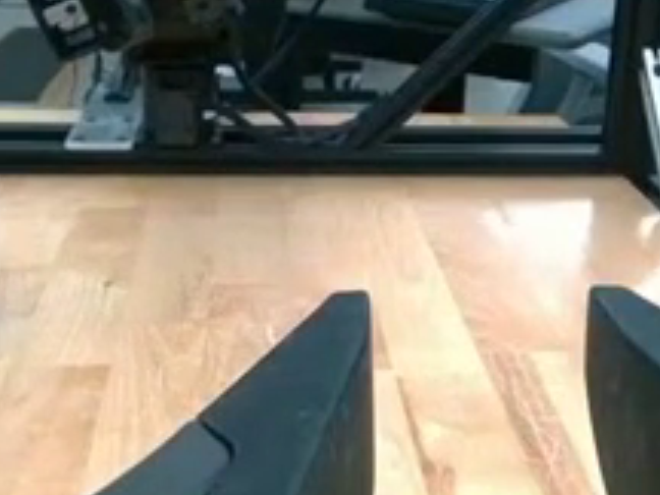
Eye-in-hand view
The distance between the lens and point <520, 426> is 46.2 cm.
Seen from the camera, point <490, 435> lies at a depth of 45.4 cm.
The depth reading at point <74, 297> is 57.0 cm.
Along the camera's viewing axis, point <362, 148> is 78.9 cm out.
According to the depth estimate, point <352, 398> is 8.6 cm from the camera.
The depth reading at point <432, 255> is 63.9 cm.
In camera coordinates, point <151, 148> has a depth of 77.0 cm.
